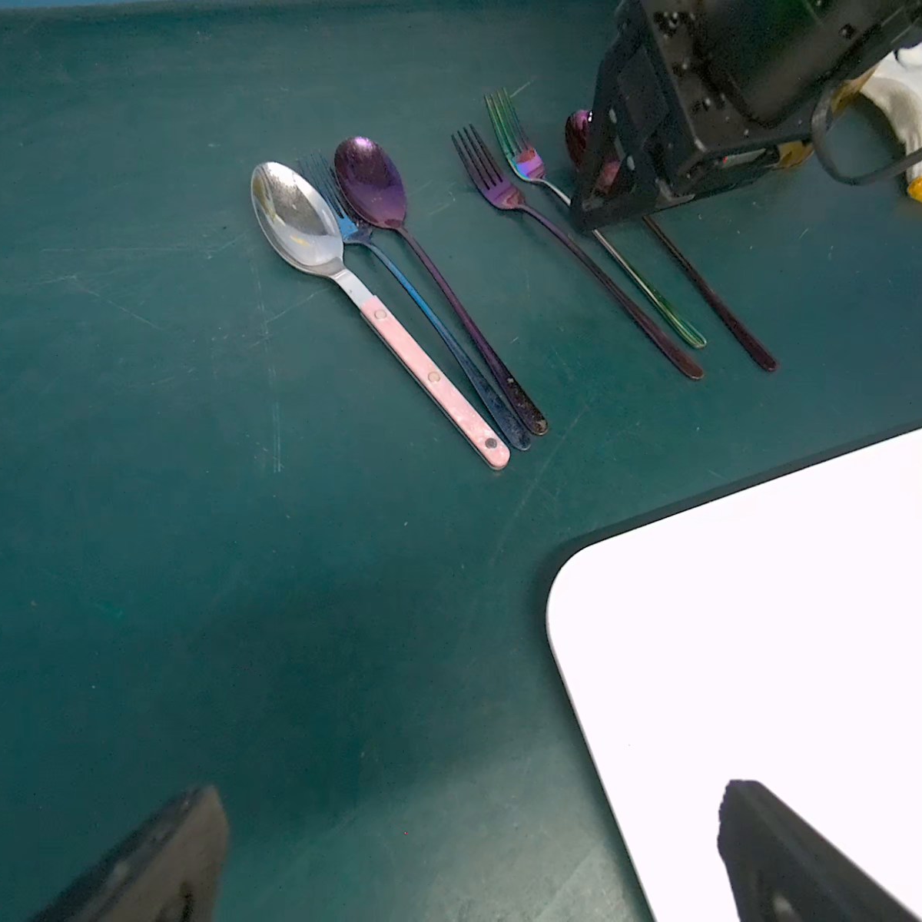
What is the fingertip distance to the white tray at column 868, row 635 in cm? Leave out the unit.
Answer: 25.7
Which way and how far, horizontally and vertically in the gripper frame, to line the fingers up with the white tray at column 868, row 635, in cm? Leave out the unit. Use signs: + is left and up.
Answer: [-19.8, -8.8]
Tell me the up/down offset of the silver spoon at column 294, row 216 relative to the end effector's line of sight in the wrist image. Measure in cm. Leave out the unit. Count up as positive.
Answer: 8.6
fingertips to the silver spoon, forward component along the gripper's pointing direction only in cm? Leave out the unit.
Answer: 26.1
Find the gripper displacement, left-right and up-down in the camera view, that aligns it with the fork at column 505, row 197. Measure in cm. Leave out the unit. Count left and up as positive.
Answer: [-2.1, 9.7]
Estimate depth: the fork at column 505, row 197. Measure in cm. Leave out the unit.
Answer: 33.2
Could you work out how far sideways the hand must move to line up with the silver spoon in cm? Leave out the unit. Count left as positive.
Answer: 10.0
